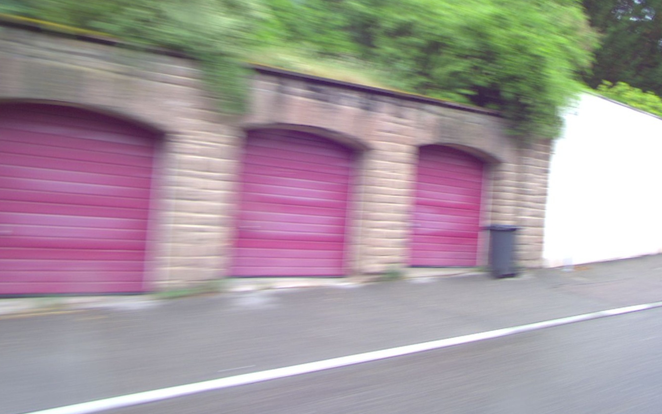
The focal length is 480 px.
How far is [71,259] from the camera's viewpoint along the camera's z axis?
20.0 feet

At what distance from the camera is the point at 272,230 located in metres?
7.44

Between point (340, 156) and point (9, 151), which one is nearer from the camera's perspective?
point (9, 151)

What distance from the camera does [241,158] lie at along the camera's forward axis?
717cm

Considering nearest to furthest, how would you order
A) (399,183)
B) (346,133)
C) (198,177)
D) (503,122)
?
(198,177)
(346,133)
(399,183)
(503,122)

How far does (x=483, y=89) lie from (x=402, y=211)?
2812mm

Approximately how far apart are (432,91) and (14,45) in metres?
6.18

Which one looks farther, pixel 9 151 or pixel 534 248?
pixel 534 248

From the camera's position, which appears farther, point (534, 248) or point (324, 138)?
point (534, 248)

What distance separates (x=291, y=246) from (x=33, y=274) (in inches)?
136

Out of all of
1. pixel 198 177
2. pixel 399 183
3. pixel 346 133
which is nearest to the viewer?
pixel 198 177

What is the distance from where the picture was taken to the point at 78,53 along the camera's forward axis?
5634 mm

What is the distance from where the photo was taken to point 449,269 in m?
8.71

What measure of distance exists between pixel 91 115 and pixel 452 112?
578 centimetres

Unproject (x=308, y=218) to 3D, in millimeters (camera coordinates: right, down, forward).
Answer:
(-346, 183, 7755)

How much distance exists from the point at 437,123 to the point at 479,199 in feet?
7.03

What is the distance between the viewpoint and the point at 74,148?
19.8 feet

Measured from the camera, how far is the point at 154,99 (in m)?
6.07

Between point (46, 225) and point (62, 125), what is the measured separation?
3.88ft

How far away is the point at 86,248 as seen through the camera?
6.19 m

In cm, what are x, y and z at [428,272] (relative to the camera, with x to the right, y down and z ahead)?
(167, 108, 828)

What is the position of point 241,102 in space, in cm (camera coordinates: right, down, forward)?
(-120, -135, 653)

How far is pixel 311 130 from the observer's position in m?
7.69
